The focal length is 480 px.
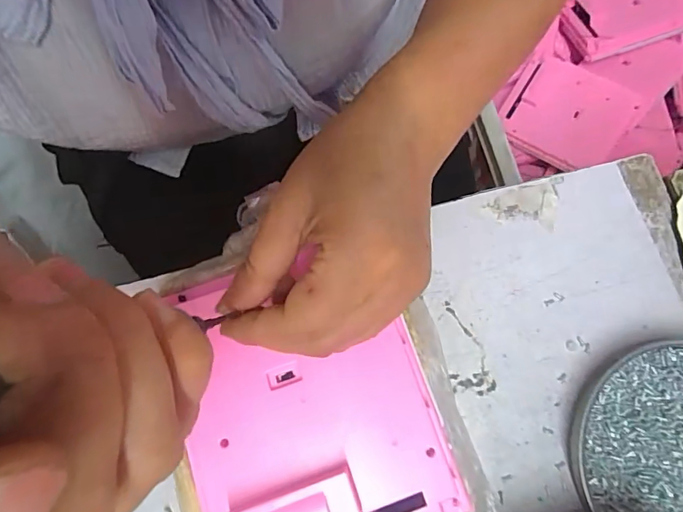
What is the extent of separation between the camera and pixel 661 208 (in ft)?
1.069

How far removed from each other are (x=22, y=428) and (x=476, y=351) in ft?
0.886

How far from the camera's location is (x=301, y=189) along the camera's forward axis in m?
0.200

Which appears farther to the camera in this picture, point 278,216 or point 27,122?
point 27,122

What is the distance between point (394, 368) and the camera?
249 mm

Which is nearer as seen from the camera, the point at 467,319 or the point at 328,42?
the point at 328,42

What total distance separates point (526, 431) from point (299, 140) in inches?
10.58

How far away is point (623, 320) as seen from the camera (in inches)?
12.17

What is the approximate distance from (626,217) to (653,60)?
0.496m

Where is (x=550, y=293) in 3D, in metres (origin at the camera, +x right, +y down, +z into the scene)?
(0.141, 0.025, 0.317)

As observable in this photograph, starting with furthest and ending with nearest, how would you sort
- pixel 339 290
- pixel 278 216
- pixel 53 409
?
pixel 278 216 → pixel 339 290 → pixel 53 409

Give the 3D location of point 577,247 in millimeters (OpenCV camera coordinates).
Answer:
(162, -6, 320)

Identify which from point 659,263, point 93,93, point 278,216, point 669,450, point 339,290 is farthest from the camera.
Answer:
point 659,263

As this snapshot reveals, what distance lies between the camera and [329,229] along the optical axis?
18.0 centimetres

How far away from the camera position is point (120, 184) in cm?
38.0

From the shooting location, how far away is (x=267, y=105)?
300mm

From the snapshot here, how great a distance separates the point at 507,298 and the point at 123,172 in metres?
0.304

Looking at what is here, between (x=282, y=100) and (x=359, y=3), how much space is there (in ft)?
0.253

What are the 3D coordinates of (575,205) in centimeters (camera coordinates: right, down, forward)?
(16.4, -3.6, 32.7)

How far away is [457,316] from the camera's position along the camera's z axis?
1.033 feet

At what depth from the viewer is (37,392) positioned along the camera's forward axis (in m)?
0.084

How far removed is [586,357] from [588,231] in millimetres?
85

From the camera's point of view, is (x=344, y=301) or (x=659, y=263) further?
(x=659, y=263)
